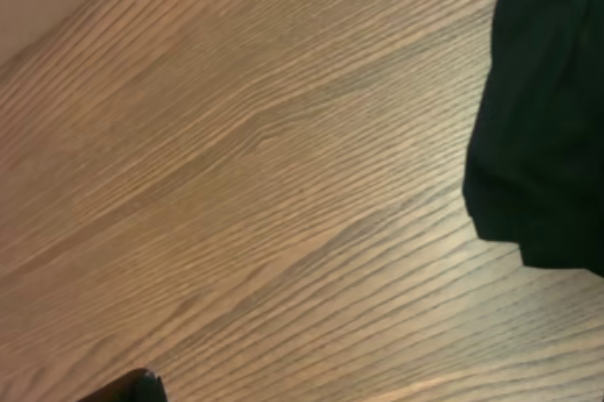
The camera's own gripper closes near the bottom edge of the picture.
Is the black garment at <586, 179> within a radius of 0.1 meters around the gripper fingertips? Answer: no
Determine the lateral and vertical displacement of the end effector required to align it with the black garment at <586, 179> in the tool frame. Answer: right: 0.115 meters, down: 0.042 meters
